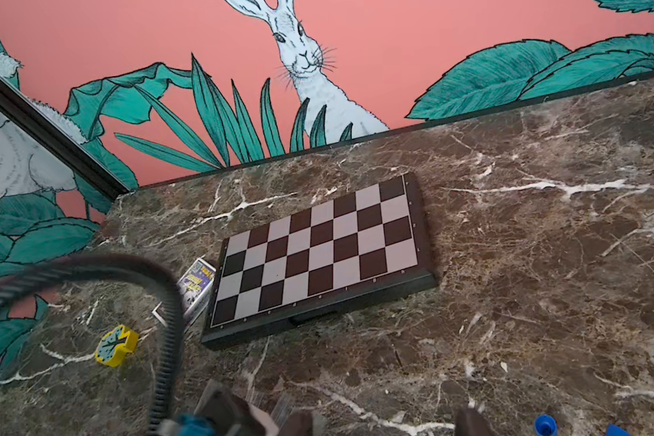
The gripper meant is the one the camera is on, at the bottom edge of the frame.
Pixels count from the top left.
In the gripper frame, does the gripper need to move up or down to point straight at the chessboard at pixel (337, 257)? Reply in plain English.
Move the gripper down.
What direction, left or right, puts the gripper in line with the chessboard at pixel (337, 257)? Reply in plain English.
Left for the chessboard at pixel (337, 257).
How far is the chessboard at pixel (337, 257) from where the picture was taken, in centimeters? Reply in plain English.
Depth: 45.8 cm.
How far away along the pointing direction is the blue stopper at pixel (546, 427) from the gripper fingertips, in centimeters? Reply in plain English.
13.9 cm or so.
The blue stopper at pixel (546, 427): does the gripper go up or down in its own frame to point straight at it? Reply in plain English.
Move down.
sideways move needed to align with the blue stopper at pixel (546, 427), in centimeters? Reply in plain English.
Something like 12.8 cm right.
